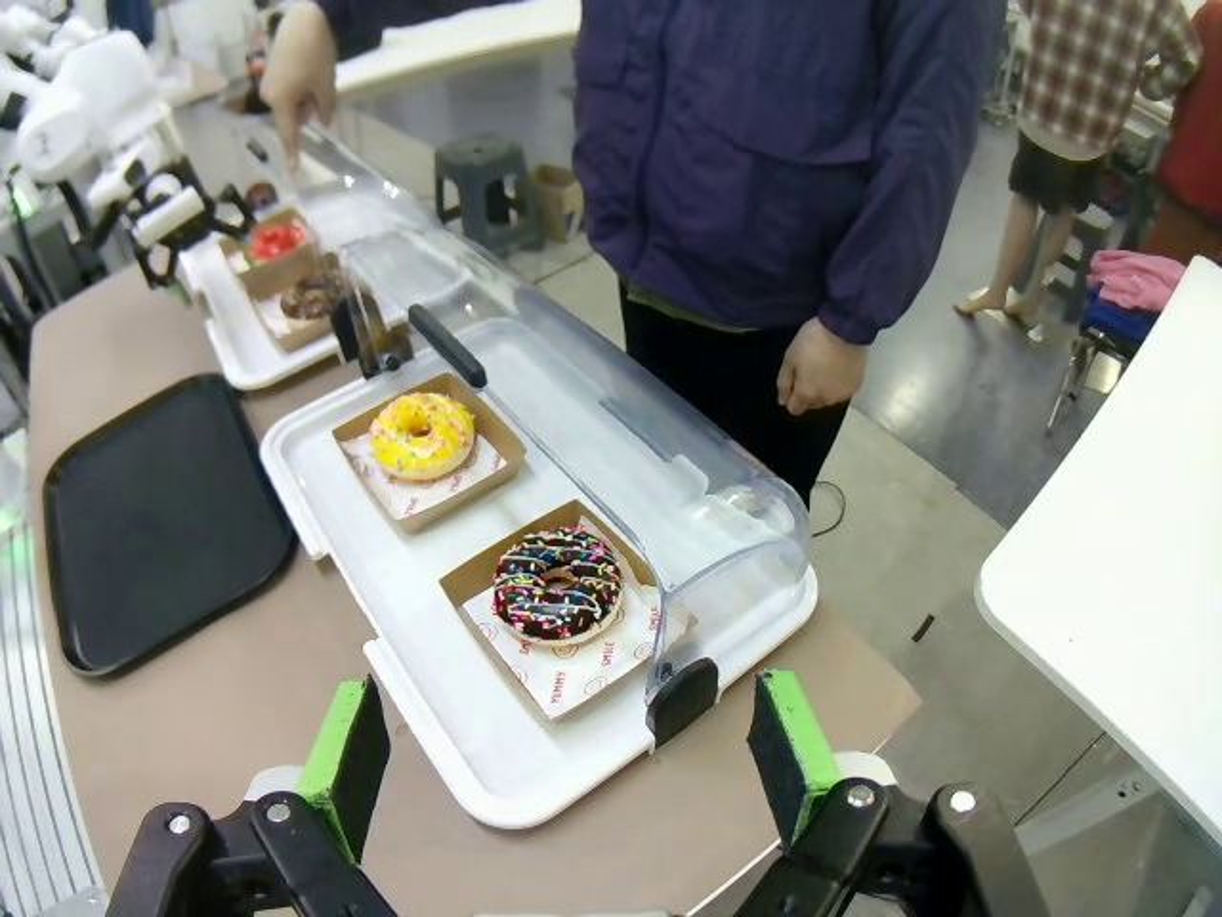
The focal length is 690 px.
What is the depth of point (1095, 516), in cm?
57.7
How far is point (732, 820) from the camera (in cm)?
40.7
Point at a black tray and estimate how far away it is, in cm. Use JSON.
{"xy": [167, 524], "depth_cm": 57.3}
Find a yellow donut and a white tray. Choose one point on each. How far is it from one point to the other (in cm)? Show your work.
Yellow donut: pixel (422, 434), depth ≈ 61.2 cm
White tray: pixel (516, 768), depth ≈ 42.8 cm
Gap in the image plane ≈ 25.5 cm
Depth gap = 61.2 - 42.8 = 18.4 cm
Total distance = sqrt(gap in the image plane^2 + depth gap^2) = sqrt(25.5^2 + 18.4^2) = 31.4 cm
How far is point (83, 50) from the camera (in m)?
0.448
